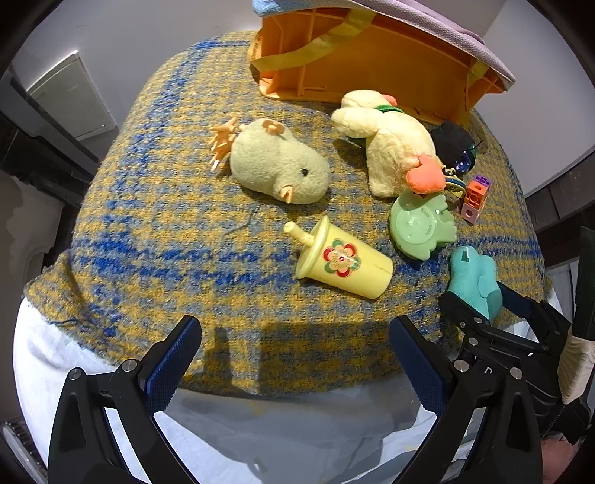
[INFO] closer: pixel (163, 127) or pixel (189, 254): Pixel (189, 254).
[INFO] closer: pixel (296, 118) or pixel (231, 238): Pixel (231, 238).
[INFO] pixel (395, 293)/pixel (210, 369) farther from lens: Pixel (395, 293).
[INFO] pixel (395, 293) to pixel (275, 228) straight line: 10 centimetres.
